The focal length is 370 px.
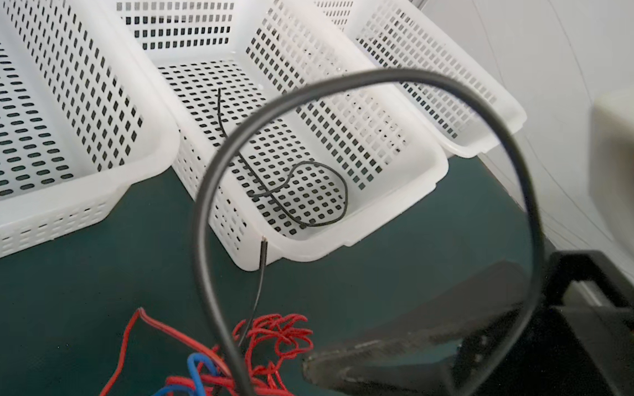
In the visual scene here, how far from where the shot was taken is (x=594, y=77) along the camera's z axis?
641mm

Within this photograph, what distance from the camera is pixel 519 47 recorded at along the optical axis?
70.3cm

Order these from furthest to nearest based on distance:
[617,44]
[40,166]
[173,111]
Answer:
[617,44]
[40,166]
[173,111]

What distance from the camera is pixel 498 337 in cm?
13.4

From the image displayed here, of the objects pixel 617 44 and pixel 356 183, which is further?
pixel 617 44

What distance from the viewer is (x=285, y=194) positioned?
1.356ft

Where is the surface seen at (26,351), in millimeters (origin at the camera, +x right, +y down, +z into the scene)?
(-192, 96, 215)

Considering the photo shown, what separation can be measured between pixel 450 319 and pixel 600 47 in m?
0.663

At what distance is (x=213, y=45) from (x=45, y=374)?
0.412m

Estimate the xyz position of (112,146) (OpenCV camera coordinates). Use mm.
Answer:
(-167, -40, 282)

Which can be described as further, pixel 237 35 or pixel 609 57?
pixel 609 57

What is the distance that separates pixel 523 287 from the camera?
13.3 cm

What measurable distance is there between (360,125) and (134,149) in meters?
0.272

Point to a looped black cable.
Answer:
[532,215]

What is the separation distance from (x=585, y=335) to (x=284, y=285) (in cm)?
26.1

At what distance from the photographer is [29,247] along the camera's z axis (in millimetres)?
250

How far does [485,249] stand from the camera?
1.804 feet

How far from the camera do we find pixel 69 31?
0.954 ft
